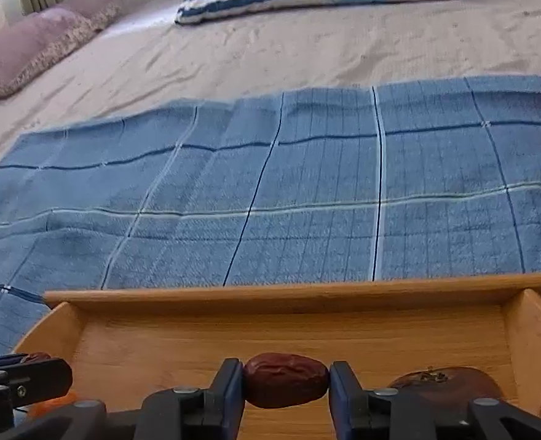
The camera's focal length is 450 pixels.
Question: So how far away from us is pixel x=110, y=11 in this picture? Report lengths in centimeters. Digits only.
Answer: 141.6

Question: Next, the distance between pixel x=493, y=67 and pixel x=64, y=98. Report lengths in centimeters. Digits only.
Answer: 78.5

Question: Camera distance of pixel x=493, y=67? Report lengths in centimeters. Digits only.
Answer: 55.1

Question: How much farther from the viewer is pixel x=176, y=82 than pixel x=160, y=262? Report lengths in centimeters. Digits only.
Answer: 35.9

Question: In terms of depth, which comes first from the camera: pixel x=216, y=163 or pixel x=64, y=98?
Answer: pixel x=216, y=163

Question: I'm wondering how far pixel x=199, y=250 is from pixel x=216, y=163. Report lengths in centimeters. Digits only.
Answer: 12.2

